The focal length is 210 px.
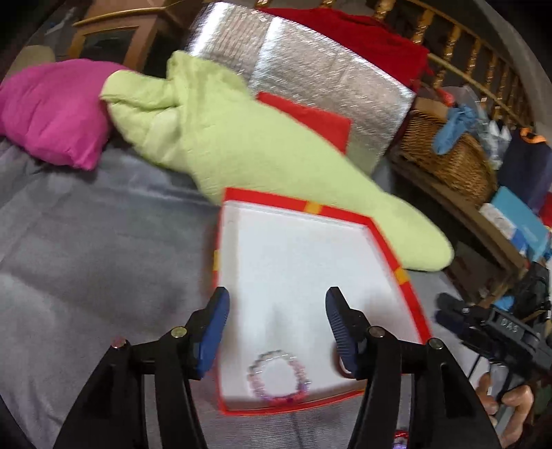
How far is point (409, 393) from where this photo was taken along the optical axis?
0.167 meters

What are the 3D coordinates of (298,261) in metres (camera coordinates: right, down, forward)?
(0.029, 0.032, 0.269)

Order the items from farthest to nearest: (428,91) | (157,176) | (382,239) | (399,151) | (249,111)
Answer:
(399,151) → (428,91) → (382,239) → (157,176) → (249,111)

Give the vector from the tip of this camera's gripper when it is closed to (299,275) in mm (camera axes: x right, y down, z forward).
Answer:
(30, 12, 125)

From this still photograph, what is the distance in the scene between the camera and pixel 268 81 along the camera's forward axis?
68.0cm

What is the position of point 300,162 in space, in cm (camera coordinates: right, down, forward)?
(3.7, -11.1, 30.1)

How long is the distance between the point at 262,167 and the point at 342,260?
0.575ft

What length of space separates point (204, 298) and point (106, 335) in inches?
4.18

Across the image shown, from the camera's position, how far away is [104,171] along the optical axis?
0.271 m

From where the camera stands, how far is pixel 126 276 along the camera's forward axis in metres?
0.173

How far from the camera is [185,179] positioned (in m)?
0.320

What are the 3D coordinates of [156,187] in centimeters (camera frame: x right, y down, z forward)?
(-20.0, -8.3, 31.0)

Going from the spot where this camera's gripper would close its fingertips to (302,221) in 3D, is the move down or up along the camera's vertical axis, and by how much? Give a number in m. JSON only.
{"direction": "up", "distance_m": 0.059}

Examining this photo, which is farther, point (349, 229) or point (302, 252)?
point (349, 229)

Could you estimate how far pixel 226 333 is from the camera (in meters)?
0.173

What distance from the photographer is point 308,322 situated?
0.697ft

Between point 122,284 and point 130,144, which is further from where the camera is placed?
point 130,144

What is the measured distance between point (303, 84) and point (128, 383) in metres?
0.946

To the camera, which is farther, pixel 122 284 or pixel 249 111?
pixel 249 111

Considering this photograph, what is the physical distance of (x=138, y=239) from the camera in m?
0.218

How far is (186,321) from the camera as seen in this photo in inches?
6.66

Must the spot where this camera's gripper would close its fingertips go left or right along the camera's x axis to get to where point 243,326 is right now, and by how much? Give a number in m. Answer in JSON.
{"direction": "left", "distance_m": 0.030}

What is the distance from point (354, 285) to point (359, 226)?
134 millimetres

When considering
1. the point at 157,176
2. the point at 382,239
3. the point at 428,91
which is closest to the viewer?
the point at 157,176

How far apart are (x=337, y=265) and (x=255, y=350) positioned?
16.8 cm

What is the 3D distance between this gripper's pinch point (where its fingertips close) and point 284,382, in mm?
94

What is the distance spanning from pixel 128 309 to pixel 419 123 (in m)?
1.000
